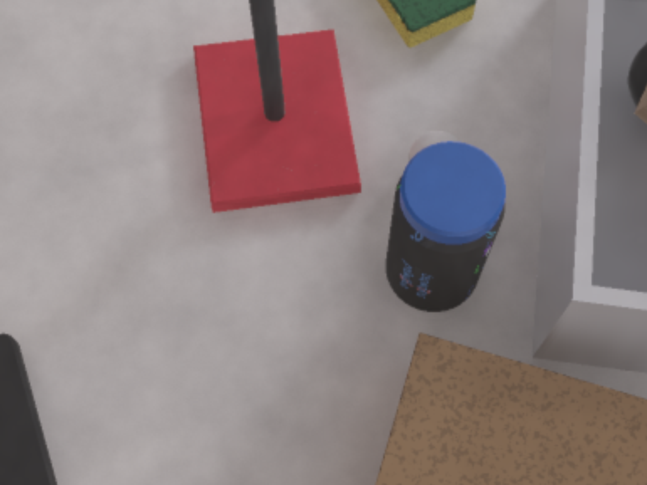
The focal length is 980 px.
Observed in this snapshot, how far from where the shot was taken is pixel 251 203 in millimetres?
673

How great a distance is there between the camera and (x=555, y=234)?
0.61 metres

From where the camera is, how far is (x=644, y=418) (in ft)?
1.80

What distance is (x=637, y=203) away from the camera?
676mm

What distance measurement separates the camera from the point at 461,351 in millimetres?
565

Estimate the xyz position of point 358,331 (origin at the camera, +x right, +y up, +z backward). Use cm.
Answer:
(2.3, -5.9, -64.8)

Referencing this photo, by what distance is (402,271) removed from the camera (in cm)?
60.4

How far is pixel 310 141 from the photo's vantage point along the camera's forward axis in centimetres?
68.3

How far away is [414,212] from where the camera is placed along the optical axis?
532 mm

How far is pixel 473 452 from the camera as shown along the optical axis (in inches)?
21.41
